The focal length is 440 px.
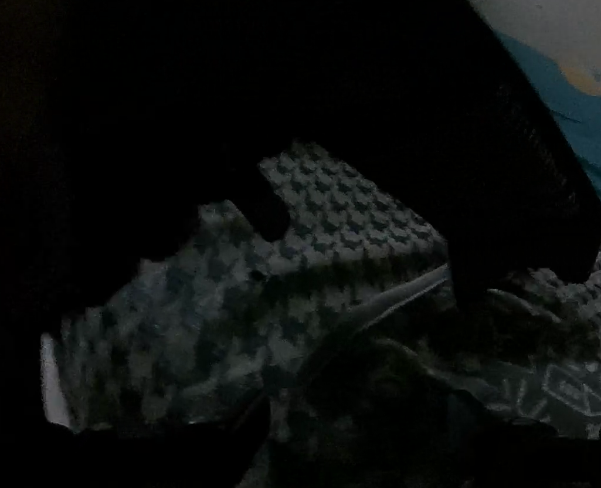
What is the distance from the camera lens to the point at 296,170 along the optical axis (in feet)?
1.062

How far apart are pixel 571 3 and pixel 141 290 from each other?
27.51 inches

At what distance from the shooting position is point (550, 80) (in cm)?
49.3

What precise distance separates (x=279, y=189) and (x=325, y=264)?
0.243 ft

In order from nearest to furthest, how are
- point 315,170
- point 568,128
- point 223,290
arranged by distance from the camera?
point 223,290 → point 315,170 → point 568,128

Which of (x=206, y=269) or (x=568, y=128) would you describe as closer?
(x=206, y=269)

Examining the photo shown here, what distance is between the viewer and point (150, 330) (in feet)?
0.568

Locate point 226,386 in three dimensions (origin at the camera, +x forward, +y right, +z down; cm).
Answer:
(16.1, -3.0, 5.4)

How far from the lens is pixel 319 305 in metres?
0.215

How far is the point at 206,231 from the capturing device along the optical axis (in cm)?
23.6

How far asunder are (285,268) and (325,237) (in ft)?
0.139

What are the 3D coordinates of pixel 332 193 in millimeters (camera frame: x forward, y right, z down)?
(311, 23, -36)

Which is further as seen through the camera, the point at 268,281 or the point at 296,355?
the point at 268,281

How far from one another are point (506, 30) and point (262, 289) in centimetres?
64.4

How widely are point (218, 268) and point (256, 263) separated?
0.071 feet

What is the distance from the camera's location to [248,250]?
23.2 centimetres

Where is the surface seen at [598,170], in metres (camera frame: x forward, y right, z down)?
(0.436, 0.356, -0.101)

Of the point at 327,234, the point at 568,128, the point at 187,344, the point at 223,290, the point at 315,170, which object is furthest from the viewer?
the point at 568,128

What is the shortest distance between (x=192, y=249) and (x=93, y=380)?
3.55 inches

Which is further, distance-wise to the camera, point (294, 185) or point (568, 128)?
point (568, 128)

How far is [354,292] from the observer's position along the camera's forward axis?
0.230 m

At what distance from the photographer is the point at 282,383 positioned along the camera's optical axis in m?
0.171

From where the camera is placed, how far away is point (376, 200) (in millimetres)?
319
